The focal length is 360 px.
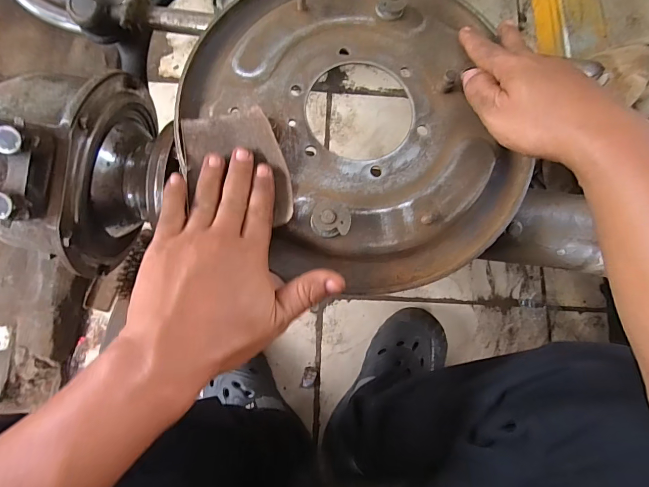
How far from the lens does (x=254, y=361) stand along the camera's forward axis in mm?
578

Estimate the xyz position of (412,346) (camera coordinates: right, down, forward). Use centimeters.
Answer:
(13.8, 16.0, 57.1)

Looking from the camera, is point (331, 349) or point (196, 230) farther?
point (331, 349)

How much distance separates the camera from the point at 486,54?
27.8 cm

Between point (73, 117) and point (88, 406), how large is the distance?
20.6cm

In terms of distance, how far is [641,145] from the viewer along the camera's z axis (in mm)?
205

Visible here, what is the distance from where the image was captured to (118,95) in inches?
12.33

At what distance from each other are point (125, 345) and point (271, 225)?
0.120 metres

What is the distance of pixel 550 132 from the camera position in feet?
0.760

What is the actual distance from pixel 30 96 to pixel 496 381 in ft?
1.475

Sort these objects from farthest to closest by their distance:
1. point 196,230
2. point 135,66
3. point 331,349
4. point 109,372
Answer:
point 331,349, point 135,66, point 196,230, point 109,372

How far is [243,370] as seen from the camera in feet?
1.827

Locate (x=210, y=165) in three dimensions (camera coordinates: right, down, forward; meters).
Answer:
(-0.089, -0.061, 0.277)

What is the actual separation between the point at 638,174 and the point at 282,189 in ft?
0.755

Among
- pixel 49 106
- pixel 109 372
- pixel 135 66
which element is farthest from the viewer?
pixel 135 66

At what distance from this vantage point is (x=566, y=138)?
0.737 ft

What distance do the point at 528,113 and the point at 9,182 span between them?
1.183 ft

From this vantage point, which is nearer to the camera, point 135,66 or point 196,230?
point 196,230

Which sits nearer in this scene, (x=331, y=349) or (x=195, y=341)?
(x=195, y=341)

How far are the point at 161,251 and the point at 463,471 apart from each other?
0.912 ft

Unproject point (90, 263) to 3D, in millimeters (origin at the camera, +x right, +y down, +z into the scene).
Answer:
(-222, 18, 341)

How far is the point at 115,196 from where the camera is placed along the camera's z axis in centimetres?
31.9

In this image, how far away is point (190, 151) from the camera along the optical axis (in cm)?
28.7
